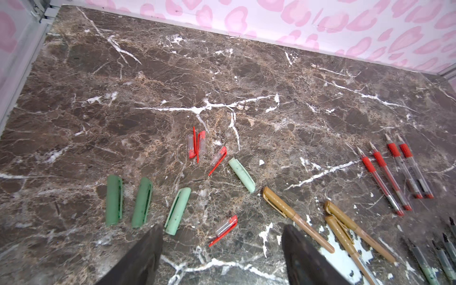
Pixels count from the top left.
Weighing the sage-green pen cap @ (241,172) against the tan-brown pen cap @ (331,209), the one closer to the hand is the sage-green pen cap.
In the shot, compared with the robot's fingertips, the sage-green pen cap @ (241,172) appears higher.
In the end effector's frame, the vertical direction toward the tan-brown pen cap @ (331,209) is down.
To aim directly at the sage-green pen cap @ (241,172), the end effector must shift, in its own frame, down.
